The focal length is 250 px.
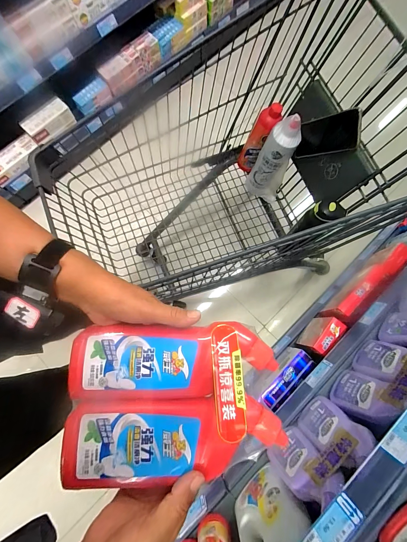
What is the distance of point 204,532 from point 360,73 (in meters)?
1.014

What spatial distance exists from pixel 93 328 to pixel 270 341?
950 millimetres

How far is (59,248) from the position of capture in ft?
0.931

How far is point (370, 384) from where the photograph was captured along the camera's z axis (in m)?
0.531

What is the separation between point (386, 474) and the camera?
0.333m

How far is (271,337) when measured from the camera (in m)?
1.134

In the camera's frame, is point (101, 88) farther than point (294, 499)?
Yes

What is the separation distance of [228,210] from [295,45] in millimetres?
426

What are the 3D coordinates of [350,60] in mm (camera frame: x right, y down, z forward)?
(298, -427, 509)

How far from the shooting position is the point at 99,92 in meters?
1.108

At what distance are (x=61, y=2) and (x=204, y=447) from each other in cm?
134.3

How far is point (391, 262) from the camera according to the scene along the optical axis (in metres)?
0.830

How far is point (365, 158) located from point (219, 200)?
0.401 m

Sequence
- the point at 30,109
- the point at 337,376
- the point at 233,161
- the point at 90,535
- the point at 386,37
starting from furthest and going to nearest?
the point at 30,109 → the point at 233,161 → the point at 337,376 → the point at 386,37 → the point at 90,535

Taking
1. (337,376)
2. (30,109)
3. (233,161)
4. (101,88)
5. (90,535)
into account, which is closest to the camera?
(90,535)

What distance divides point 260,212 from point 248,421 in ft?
2.166

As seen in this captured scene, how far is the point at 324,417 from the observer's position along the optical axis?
21.57 inches

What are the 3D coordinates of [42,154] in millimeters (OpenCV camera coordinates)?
(-337, -245, 527)

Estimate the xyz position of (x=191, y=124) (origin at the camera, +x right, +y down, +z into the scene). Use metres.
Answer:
(-0.032, -0.377, 0.647)

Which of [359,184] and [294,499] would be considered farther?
[359,184]

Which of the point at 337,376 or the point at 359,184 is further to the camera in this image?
the point at 337,376

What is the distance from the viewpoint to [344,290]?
91.2 cm

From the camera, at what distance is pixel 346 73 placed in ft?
1.710
